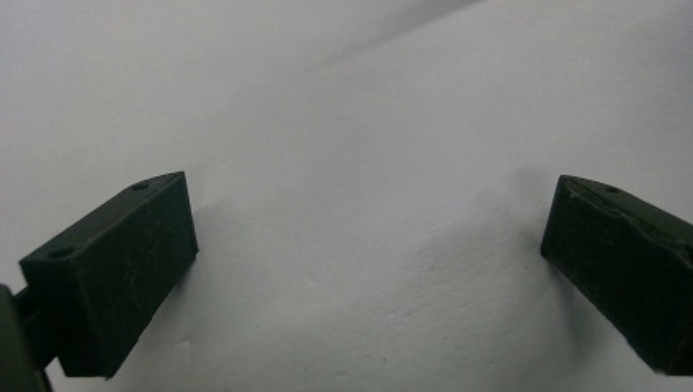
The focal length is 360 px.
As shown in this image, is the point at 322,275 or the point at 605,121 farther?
the point at 605,121

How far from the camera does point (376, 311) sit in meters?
0.09

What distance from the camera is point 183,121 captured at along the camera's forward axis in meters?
0.11

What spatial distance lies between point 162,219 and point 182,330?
0.03 metres

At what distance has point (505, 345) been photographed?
0.09m

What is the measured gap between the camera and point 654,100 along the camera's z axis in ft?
0.39

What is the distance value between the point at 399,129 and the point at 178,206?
0.07 metres

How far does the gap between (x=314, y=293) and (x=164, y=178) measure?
45 millimetres

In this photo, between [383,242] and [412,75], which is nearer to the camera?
[383,242]

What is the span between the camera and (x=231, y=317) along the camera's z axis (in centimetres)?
8.8

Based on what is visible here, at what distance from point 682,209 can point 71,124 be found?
184 mm

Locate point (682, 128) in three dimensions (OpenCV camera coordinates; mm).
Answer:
(109, -22, 113)

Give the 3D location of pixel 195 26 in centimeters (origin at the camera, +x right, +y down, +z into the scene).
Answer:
(-5.3, -6.0, 12.5)

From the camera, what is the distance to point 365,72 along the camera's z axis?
119 mm

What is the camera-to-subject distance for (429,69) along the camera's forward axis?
12.0 cm

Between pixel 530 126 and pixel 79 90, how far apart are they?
0.477ft

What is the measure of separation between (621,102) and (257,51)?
12.4 cm

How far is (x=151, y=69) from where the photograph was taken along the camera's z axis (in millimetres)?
117

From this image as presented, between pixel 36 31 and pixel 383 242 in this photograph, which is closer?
pixel 383 242

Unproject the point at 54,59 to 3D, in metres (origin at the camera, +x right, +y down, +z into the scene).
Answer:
(-0.097, -0.046, 0.118)

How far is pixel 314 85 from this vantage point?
116 millimetres
